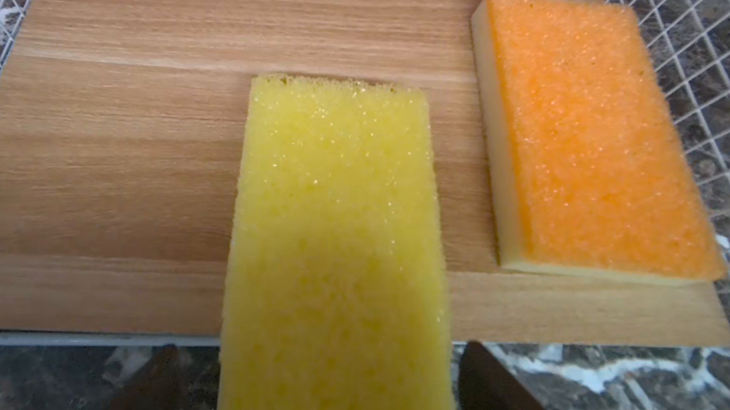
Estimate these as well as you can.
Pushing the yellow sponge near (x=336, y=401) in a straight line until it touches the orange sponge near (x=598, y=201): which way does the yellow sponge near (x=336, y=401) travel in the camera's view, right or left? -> Right.
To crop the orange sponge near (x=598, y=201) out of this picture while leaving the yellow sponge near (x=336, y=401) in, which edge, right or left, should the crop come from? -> Right.
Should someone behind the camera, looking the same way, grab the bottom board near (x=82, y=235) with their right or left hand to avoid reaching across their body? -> Left.
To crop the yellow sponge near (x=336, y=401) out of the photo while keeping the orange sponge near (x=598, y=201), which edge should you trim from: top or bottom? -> Bottom.
